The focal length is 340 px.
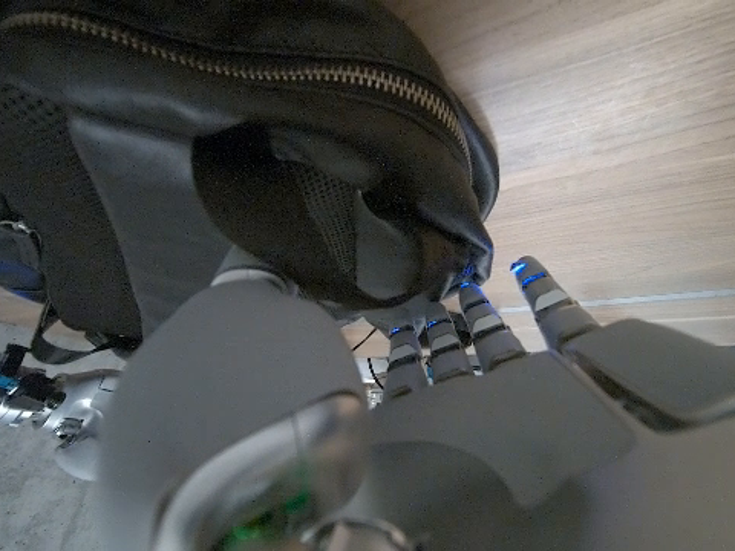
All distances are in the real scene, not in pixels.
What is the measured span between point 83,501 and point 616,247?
116.8cm

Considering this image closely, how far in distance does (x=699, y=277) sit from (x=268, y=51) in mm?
448

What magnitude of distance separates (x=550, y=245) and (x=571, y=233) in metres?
0.024

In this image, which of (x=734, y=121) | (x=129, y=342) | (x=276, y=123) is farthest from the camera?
(x=129, y=342)

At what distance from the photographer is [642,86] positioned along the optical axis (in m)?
0.170

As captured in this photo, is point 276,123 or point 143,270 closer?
point 276,123

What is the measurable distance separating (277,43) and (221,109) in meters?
0.032

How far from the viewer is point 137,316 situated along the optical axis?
1.055 ft

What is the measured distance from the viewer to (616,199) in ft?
0.805

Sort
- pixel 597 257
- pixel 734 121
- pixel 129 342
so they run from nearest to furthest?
1. pixel 734 121
2. pixel 597 257
3. pixel 129 342

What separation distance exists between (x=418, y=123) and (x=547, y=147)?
12.0cm

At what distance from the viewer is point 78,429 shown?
1.504 ft

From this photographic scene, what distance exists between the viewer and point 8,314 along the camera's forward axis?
69.2 cm

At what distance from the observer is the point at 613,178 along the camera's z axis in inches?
8.97

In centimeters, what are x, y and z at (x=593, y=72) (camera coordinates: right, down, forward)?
(11.3, -9.2, 16.7)

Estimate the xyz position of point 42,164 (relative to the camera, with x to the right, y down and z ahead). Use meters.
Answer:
(-0.154, -0.048, 0.173)

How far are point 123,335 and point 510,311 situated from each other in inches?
18.81

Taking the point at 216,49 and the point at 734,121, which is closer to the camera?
the point at 216,49

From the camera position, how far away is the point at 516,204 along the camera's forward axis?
0.260 m

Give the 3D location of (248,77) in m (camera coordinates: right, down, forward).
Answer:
(-0.043, -0.066, 0.129)

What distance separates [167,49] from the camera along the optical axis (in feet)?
0.416

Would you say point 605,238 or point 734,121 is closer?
point 734,121

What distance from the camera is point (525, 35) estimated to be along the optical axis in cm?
15.6
